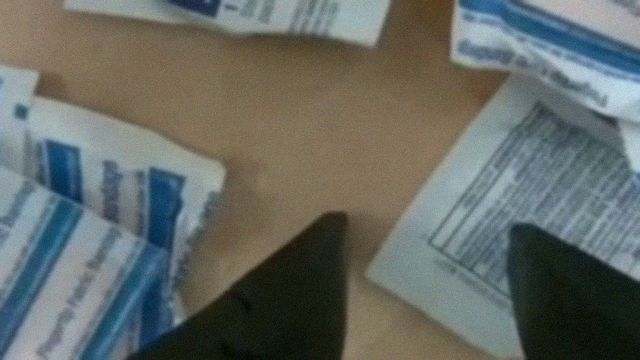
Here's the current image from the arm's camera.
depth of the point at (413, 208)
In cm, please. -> 11 centimetres.
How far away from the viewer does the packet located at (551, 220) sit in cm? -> 11 centimetres.
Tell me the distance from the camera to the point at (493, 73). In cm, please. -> 10 centimetres.
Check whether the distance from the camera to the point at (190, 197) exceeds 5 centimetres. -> Yes.
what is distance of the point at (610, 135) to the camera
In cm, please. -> 10 centimetres.
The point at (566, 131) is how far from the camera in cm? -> 10 centimetres.
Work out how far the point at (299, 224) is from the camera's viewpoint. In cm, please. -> 11 centimetres.
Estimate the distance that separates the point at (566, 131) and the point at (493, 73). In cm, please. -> 2 centimetres.
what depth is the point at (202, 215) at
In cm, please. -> 11 centimetres.
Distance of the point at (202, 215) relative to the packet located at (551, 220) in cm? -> 6 centimetres.
